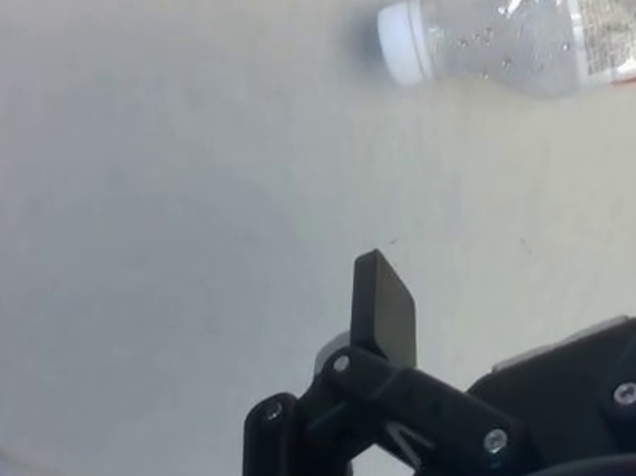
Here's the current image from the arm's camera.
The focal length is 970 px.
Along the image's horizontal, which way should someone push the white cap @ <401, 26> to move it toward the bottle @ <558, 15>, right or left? right
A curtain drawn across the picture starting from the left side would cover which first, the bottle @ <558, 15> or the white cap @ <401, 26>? the white cap
